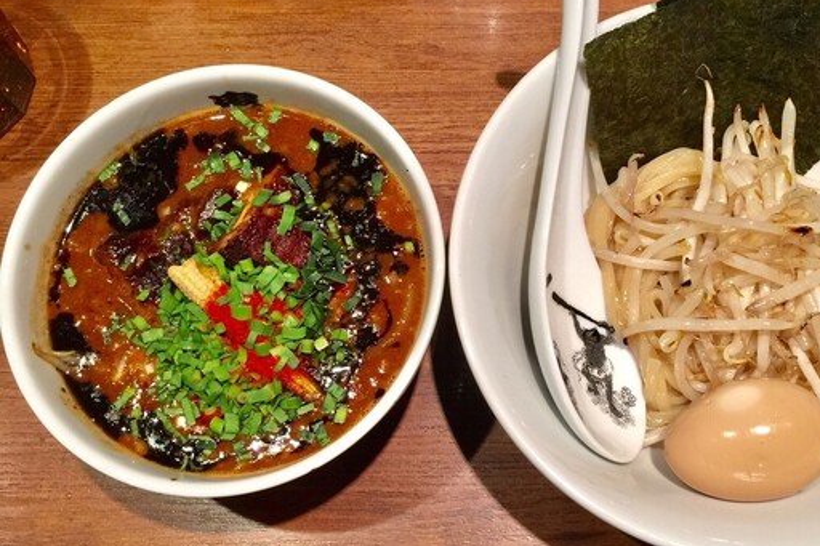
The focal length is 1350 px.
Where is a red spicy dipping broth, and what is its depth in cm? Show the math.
Pixel: (236, 289)
Endpoints: (85, 410), (386, 167)
Size in pixels = sqrt((386 - 85)**2 + (410 - 167)**2) = 387 px
Physical size ~ 13.0 cm
Depth = focal length * physical size / size in pixels = 1350 * 13.0 / 387 = 45.3 cm
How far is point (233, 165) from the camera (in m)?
0.467
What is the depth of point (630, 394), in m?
0.453
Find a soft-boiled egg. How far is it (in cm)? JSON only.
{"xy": [750, 441], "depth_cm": 42.3}
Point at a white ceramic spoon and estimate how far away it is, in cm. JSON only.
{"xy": [566, 248], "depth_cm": 45.4}
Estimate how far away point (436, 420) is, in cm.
48.1
